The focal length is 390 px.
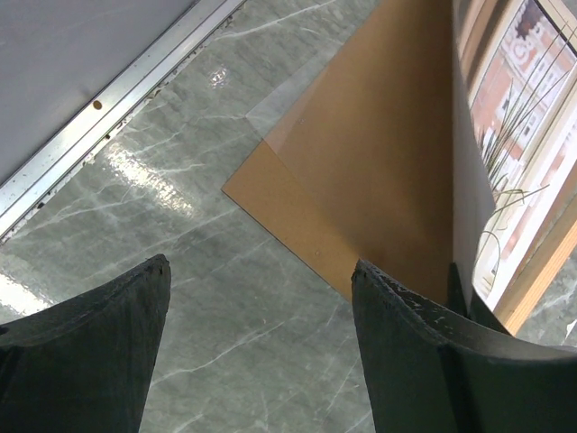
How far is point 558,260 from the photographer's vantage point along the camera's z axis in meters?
0.427

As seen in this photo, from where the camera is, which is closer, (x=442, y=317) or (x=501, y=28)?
(x=442, y=317)

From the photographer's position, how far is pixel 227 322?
0.316 meters

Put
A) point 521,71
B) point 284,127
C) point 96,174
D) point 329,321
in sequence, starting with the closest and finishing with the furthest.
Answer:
point 96,174, point 284,127, point 329,321, point 521,71

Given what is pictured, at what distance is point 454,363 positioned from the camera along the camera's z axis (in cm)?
6.4

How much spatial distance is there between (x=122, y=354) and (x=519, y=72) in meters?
0.466

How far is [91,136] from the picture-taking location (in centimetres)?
28.4

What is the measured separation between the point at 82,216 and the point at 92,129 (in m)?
0.065

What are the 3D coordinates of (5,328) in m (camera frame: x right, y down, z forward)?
(-0.058, 0.023, 0.078)

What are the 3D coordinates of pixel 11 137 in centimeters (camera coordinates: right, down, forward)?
(-19.6, -5.6, 26.7)

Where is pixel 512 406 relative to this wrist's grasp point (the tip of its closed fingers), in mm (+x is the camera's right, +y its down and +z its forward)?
(41, 8, -95)

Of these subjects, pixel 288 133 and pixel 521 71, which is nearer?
pixel 288 133

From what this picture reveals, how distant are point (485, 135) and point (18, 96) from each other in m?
0.413

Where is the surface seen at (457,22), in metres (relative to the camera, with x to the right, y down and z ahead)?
(0.166, -0.191, 0.386)

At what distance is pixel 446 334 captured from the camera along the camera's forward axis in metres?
0.079

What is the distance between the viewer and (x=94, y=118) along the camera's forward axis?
283 mm

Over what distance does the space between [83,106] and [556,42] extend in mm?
485

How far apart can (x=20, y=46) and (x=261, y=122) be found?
18.0 cm

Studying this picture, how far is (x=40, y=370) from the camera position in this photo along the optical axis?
0.066 m

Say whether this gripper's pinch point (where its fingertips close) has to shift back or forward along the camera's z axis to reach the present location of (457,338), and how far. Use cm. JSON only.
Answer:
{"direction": "back", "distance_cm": 7.3}

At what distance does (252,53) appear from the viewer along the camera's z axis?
1.034ft

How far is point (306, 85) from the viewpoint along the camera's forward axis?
0.333 m

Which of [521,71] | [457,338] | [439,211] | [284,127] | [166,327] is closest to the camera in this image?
[457,338]

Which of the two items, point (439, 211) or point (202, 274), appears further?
point (439, 211)

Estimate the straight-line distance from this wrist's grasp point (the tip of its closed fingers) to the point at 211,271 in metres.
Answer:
0.171

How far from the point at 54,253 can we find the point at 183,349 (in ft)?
0.394

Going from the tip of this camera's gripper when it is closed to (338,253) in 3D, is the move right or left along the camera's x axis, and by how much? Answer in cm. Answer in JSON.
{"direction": "right", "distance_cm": 5.5}
